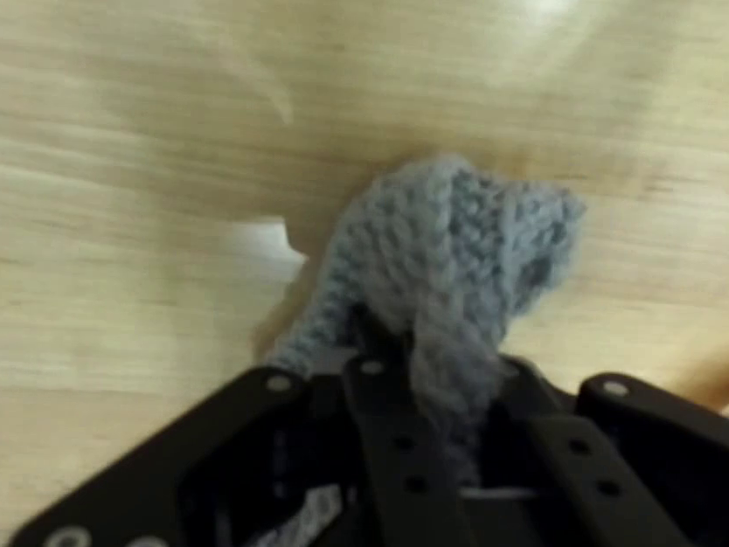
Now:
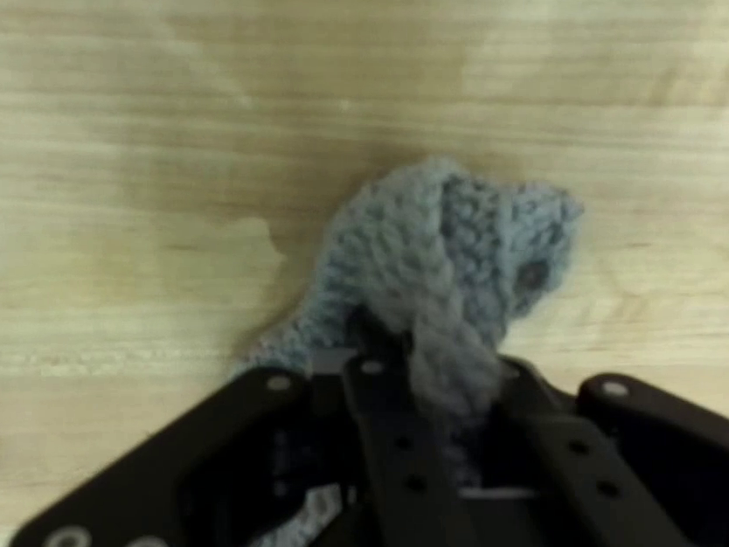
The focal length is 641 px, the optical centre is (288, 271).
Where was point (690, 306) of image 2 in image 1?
hidden
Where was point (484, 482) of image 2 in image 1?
on the gripper
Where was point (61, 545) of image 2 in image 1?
on the gripper
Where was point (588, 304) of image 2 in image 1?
hidden
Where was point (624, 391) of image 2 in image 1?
on the gripper
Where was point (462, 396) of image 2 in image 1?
on the gripper
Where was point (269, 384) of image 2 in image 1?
on the gripper
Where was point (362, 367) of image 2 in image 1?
on the gripper
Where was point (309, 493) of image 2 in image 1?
on the gripper
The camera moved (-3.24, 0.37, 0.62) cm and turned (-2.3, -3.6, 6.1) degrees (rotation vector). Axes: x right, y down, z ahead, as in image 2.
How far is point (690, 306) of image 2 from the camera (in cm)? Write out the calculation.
Match in image 1: hidden, so can't triangulate
Estimated depth: about 17.6 cm
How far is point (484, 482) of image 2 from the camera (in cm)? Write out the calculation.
Match in image 1: it moves with the camera, so can't triangulate
Estimated depth: about 12.0 cm
